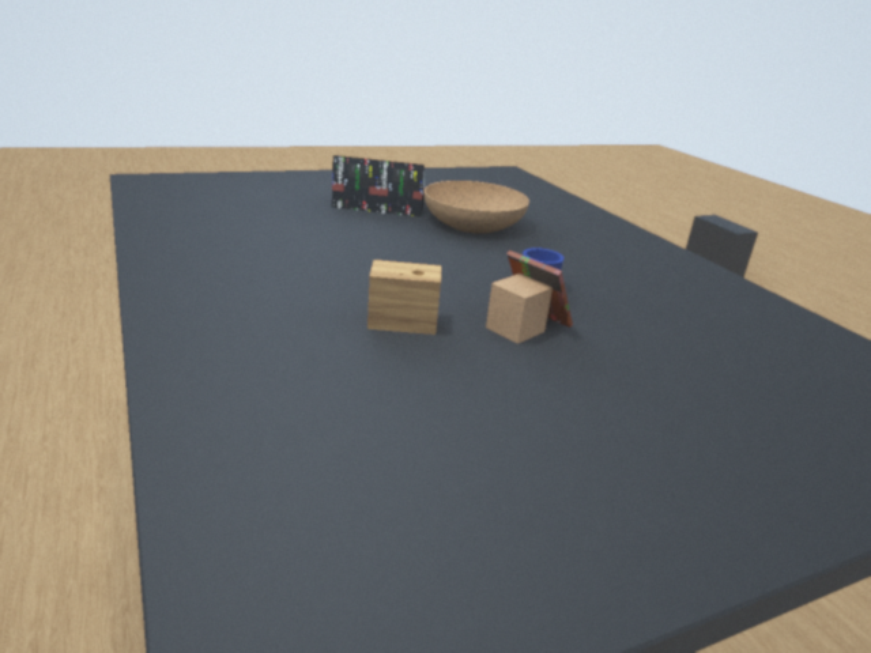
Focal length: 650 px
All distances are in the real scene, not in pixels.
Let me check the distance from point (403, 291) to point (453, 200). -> ~42 cm.
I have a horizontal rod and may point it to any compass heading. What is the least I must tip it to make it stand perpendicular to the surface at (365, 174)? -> ~0°.
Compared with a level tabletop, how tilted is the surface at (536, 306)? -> ~90°.
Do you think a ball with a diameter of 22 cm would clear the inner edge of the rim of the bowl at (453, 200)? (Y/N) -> N.
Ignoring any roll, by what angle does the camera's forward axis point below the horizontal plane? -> ~27°.
